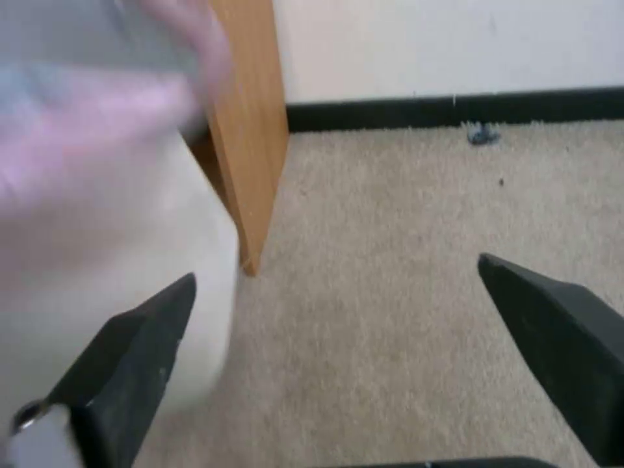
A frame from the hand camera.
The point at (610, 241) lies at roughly 48.4 centimetres from the camera.
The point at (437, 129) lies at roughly 69.4 centimetres from the camera.
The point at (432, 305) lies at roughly 43.9 centimetres from the camera.
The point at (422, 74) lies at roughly 68.5 centimetres from the camera.
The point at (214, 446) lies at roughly 35.7 centimetres from the camera.
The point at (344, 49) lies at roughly 67.0 centimetres from the camera.
